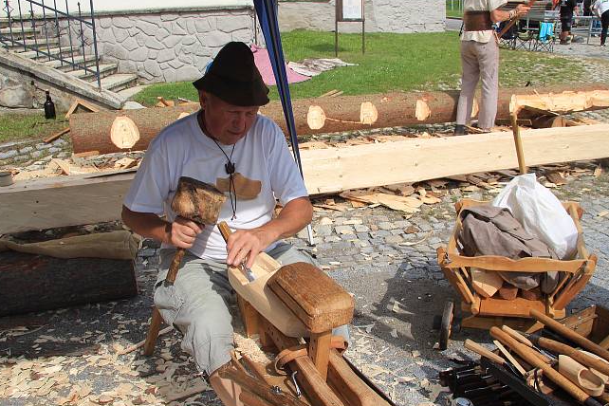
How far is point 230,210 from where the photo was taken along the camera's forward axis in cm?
283

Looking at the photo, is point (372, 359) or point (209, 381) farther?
point (372, 359)

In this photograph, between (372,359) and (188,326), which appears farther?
(372,359)

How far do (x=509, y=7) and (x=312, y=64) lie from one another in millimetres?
14919

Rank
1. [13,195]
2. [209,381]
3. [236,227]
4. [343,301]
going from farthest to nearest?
[13,195], [236,227], [209,381], [343,301]

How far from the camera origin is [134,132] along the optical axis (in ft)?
20.5

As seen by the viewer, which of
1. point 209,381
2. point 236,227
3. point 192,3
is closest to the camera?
point 209,381

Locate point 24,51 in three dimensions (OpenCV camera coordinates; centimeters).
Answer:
(-511, -277, 1036)

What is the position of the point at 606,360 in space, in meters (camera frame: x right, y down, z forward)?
(1.47, 0.77, 2.65)

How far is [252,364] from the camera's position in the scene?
2.18 meters

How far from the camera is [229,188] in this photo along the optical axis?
2.80 meters

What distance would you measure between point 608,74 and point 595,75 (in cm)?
42

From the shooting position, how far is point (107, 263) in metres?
3.88

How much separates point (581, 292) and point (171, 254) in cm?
294

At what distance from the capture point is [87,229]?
17.1ft

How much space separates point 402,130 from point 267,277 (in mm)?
6421

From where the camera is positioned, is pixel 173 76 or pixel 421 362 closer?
pixel 421 362

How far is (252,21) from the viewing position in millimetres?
12281

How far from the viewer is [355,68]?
12.7 m

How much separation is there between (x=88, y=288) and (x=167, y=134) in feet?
5.52

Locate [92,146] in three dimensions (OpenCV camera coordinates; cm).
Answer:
(-232, -62, 620)

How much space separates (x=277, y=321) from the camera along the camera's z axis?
6.84 feet

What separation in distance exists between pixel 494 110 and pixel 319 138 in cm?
240
